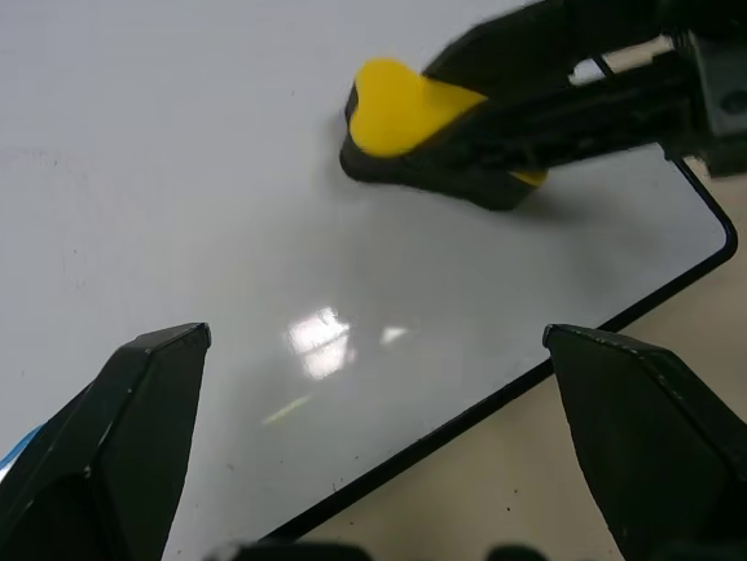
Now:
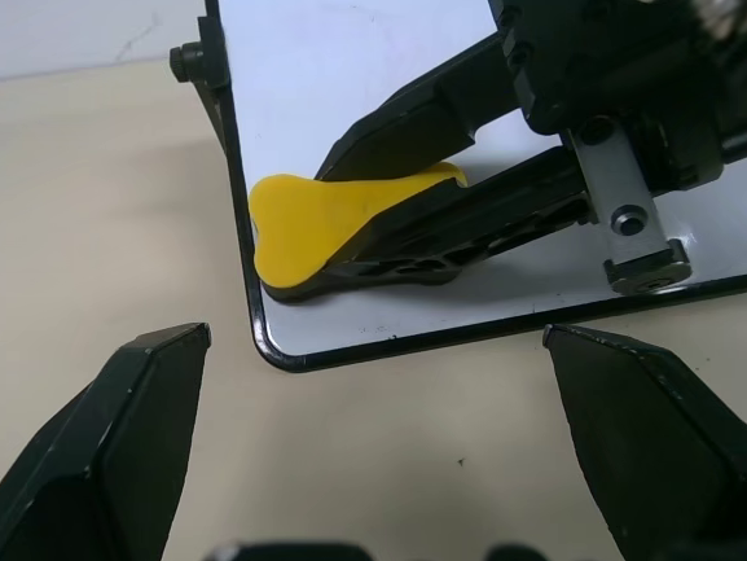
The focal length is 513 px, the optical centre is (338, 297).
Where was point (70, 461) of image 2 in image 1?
on the gripper
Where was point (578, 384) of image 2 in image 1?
on the gripper
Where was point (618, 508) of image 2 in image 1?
on the gripper
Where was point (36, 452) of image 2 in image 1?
on the gripper
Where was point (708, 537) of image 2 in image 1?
on the gripper
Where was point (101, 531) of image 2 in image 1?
on the gripper
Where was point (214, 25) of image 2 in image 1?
out of view
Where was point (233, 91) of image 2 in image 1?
out of view
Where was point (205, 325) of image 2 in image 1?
on the gripper
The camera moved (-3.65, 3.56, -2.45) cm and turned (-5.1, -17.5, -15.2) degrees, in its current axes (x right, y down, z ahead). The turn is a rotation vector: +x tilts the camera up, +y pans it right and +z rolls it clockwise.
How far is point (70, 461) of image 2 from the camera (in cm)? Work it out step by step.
Match in image 1: it moves with the camera, so can't triangulate
Depth ≈ 6.0 cm
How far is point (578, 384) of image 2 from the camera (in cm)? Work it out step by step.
Match in image 1: it moves with the camera, so can't triangulate
Depth ≈ 9.5 cm
